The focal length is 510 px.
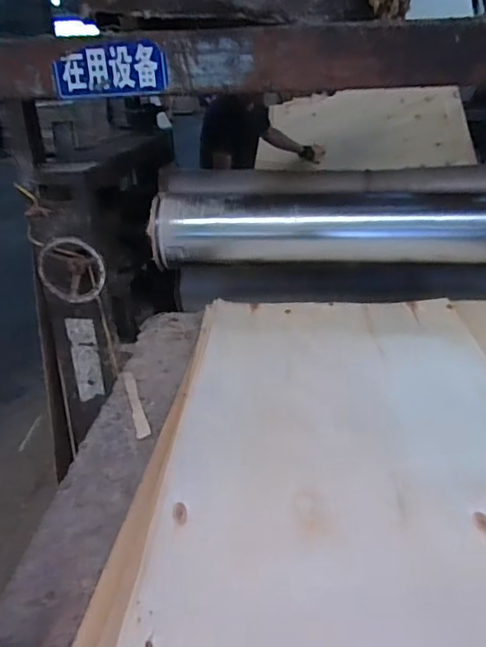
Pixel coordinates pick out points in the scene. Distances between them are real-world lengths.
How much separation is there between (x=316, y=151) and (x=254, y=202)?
1.39m

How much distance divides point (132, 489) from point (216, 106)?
1714 millimetres

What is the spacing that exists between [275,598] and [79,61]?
40.34 inches

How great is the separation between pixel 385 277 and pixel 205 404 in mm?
845

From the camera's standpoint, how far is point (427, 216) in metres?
1.32

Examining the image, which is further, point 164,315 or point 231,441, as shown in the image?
point 164,315

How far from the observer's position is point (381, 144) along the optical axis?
8.749 feet

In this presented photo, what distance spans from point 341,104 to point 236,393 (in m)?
2.09

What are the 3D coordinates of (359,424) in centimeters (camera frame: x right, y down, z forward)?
(21.0, 18.2, 91.8)

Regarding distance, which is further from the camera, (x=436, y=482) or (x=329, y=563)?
(x=436, y=482)

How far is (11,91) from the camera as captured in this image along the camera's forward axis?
1.04 meters

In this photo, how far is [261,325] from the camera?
1276mm

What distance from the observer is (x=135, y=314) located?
159.5 centimetres

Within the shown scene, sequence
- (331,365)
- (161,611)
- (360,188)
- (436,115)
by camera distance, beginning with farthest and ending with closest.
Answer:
(436,115)
(360,188)
(331,365)
(161,611)

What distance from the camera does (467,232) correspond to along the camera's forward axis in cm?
131.5

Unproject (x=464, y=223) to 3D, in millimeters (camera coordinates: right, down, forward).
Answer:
(568, -257, 1309)

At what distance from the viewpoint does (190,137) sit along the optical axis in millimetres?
2210

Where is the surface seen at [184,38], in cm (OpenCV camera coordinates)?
(-11.4, -55.8, 99.6)

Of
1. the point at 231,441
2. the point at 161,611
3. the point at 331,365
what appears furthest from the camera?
the point at 331,365

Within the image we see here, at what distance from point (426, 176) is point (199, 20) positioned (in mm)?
691

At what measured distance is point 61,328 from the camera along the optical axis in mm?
1322

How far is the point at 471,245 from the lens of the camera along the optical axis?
1.34 m

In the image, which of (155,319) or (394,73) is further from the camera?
(155,319)
